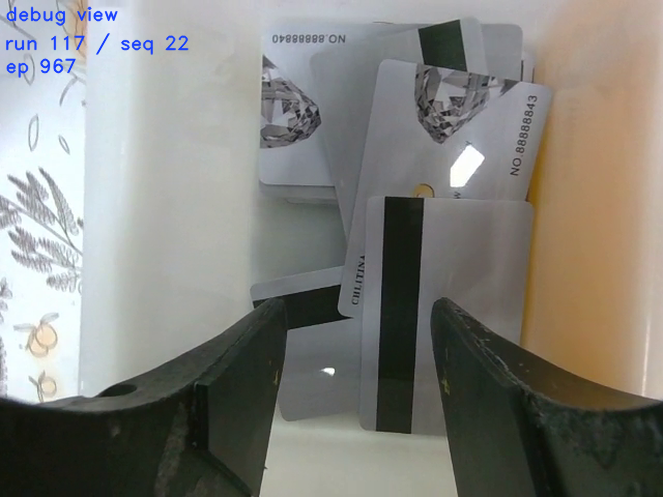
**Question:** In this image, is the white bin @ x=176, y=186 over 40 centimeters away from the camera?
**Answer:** Nope.

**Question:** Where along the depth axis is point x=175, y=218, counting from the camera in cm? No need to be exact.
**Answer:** 17 centimeters.

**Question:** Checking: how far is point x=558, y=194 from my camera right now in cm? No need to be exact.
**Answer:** 13 centimeters.

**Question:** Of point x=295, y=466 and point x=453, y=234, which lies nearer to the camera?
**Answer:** Point x=453, y=234.

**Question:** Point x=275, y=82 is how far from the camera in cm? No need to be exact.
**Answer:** 15 centimeters.

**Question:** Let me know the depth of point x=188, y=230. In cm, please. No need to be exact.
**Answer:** 17 centimeters.

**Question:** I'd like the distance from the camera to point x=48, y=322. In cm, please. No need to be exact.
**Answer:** 18 centimeters.

